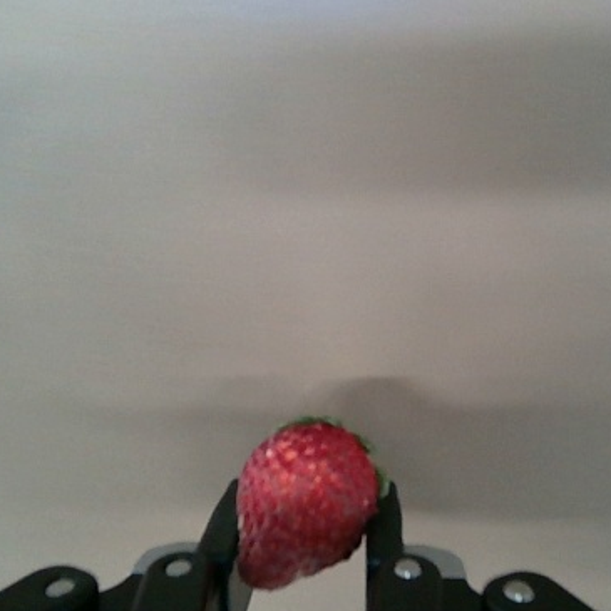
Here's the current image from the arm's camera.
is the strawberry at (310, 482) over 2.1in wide no
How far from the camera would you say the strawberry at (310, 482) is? About 5.0in from the camera.
